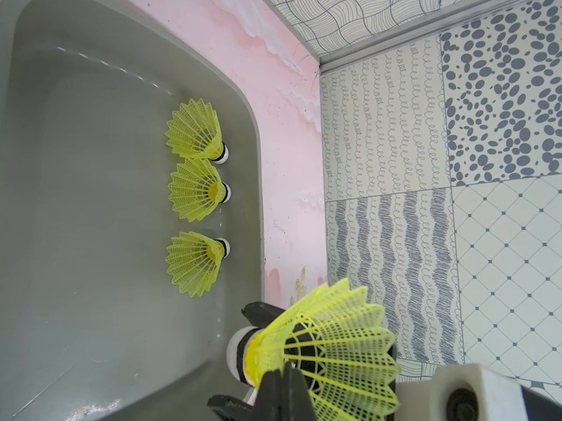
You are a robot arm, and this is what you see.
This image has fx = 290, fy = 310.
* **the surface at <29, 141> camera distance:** 22.5 cm.
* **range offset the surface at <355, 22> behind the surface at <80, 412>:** 42.4 cm.
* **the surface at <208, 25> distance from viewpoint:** 41.1 cm.
